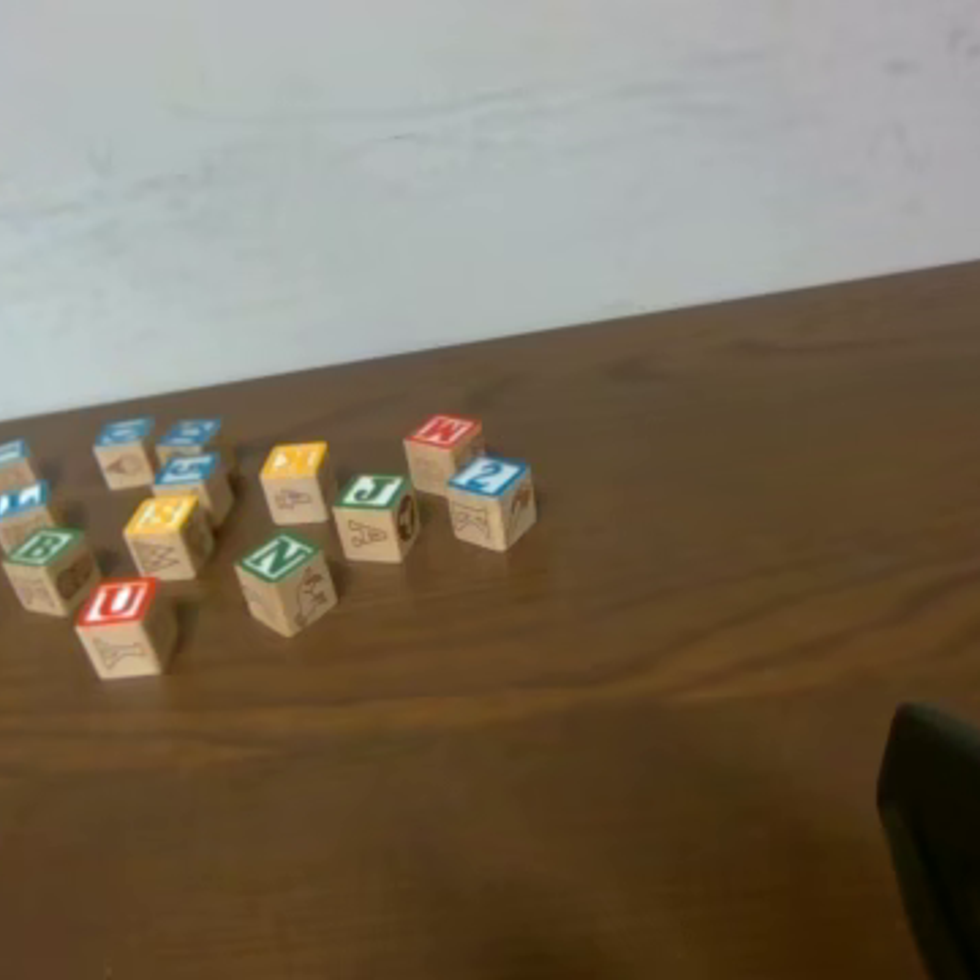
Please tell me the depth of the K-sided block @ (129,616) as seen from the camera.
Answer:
36.5 cm
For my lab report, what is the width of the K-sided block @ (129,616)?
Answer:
4.0 cm
